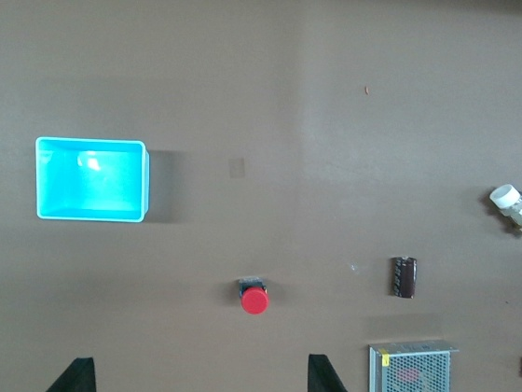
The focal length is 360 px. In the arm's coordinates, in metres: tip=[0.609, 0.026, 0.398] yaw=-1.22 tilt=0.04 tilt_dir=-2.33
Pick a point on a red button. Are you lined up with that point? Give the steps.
Red button: pixel (255, 301)
Spot straight below the gripper: (215, 235)
Error right in the image ≈ 0.057 m
Error up in the image ≈ -0.086 m
Image right, in the arm's axes = (cos(yaw), sin(yaw)) = (cos(-1.22), sin(-1.22)) = (0.344, -0.939)
Image up, in the arm's axes = (-sin(yaw), cos(yaw)) = (0.939, 0.344)
Move = error right × image right + error up × image up = 0.057 × (0.344, -0.939) + (-0.086) × (0.939, 0.344) = (-0.061, -0.083) m
New position = tip + move = (0.609, 0.026) + (-0.061, -0.083) = (0.548, -0.057) m
Length of the move = √((-0.061)² + (-0.083)²) = 0.103 m
Lined up (within 0.02 m)? 0.103 ≥ 0.02, so no
